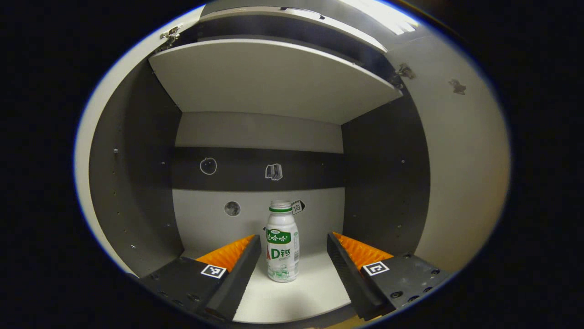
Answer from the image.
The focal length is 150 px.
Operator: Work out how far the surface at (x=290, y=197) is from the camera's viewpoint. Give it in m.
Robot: 0.400 meters.
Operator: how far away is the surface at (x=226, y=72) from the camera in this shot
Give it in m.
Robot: 0.195 meters.
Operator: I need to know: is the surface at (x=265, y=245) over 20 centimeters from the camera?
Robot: Yes.
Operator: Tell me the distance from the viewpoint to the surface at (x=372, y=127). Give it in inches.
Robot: 13.4 inches.
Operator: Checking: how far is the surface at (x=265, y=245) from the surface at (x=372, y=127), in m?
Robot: 0.482 meters.
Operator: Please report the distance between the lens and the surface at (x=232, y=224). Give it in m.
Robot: 0.342 meters.
